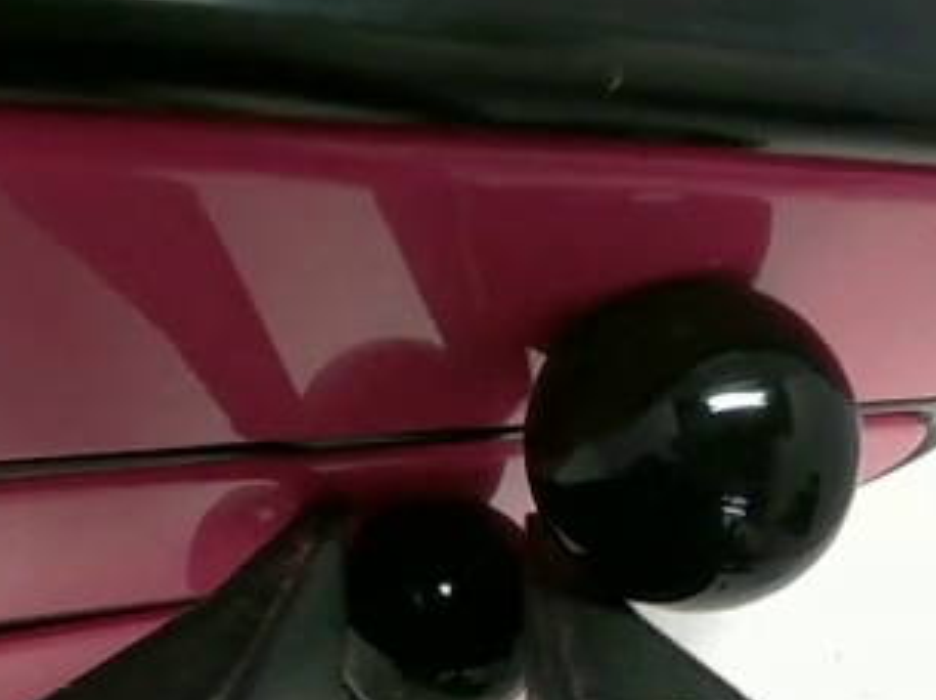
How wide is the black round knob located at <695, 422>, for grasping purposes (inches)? 1.2 inches.
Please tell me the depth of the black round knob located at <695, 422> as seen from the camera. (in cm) 10.1 centimetres.
